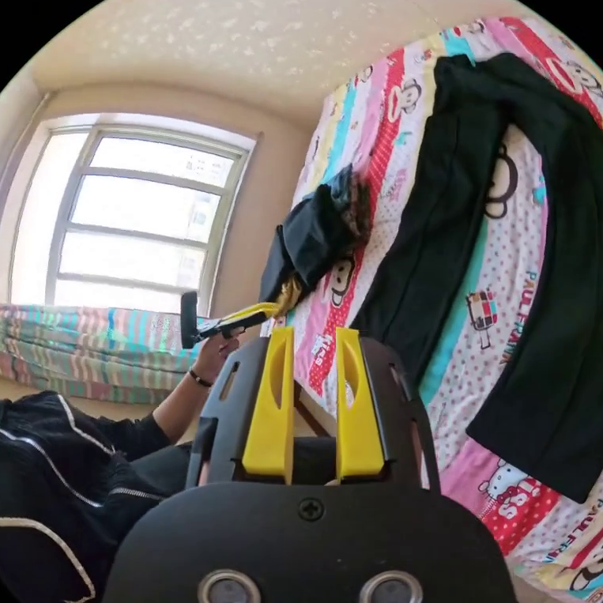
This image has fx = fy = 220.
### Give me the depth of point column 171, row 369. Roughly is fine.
Approximately 107 centimeters

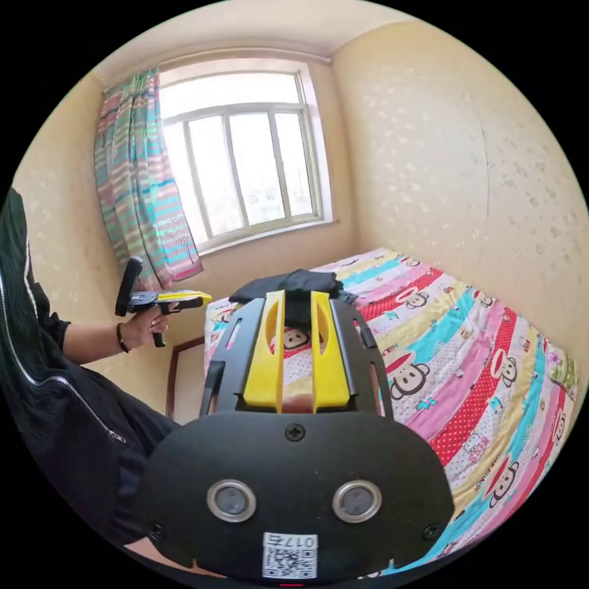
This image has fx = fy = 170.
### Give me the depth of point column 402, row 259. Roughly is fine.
Approximately 112 centimeters

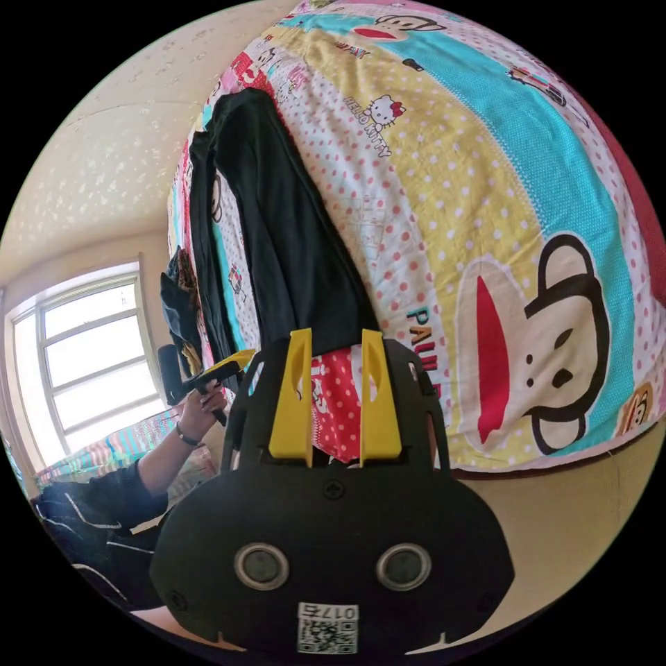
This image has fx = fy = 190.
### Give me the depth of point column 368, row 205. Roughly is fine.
Approximately 16 centimeters

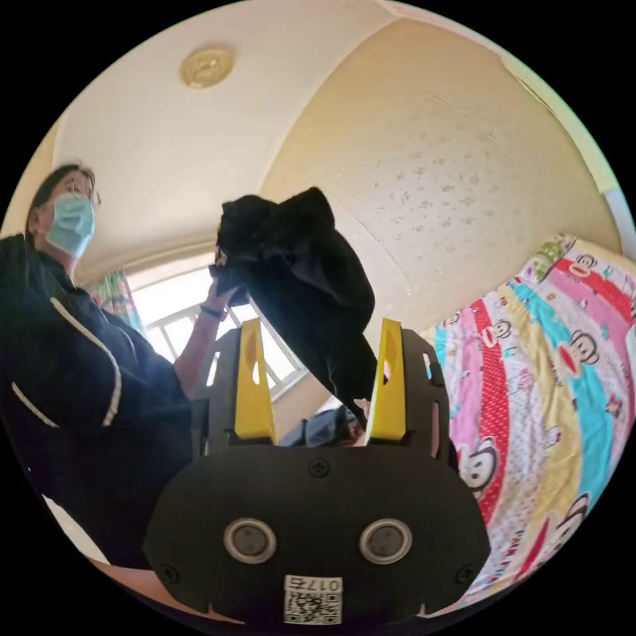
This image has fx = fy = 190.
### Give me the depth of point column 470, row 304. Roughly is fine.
Approximately 97 centimeters

